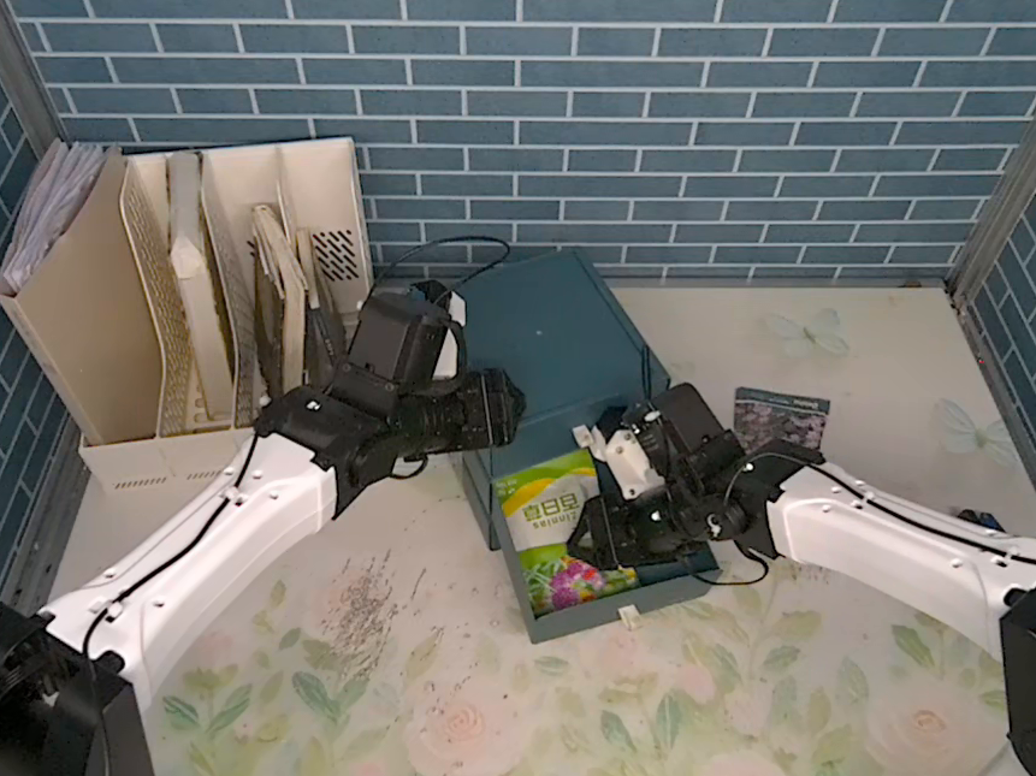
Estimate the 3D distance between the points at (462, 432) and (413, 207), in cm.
51.3
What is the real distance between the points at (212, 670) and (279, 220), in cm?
47.7
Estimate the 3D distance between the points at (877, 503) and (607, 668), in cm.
41.1
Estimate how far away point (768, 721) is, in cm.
86.5
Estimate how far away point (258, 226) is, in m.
1.000
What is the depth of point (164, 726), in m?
0.863
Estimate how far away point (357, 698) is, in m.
0.876
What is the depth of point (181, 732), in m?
0.859
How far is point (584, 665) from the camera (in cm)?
89.8
